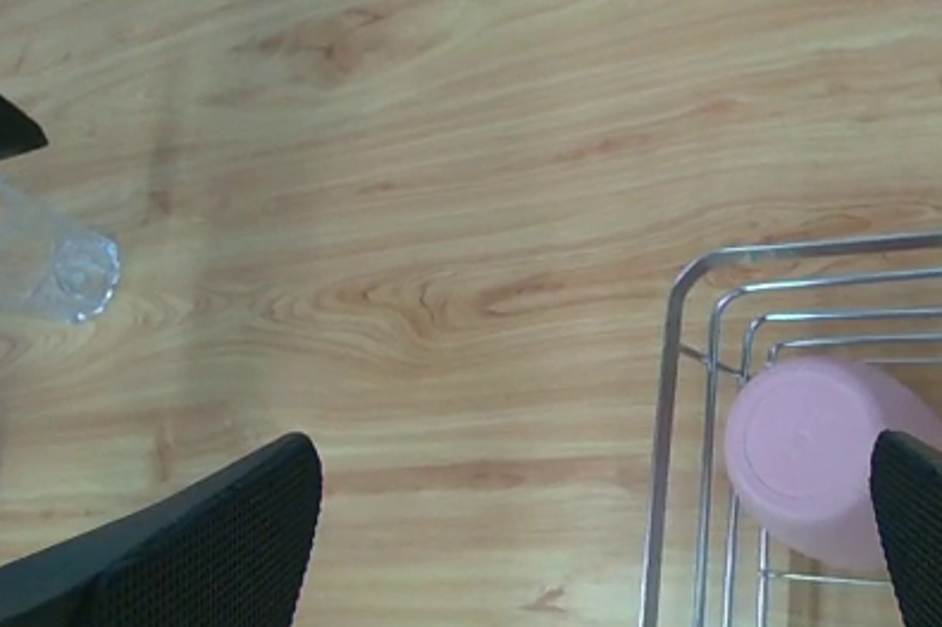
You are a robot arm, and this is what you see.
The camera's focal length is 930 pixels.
### Turned upside down by a half turn, would the image show the pink cup in its left half?
yes

### Would tapping the pink cup from the right move it closer to the middle of the image?
yes

